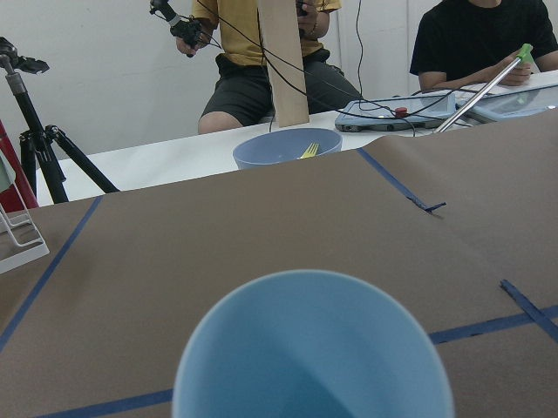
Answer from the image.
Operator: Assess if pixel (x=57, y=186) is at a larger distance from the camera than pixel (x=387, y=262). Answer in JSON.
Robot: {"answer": true}
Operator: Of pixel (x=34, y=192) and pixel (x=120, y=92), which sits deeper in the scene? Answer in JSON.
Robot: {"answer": "pixel (x=120, y=92)"}
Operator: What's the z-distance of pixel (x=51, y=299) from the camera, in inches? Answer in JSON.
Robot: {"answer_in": 15}
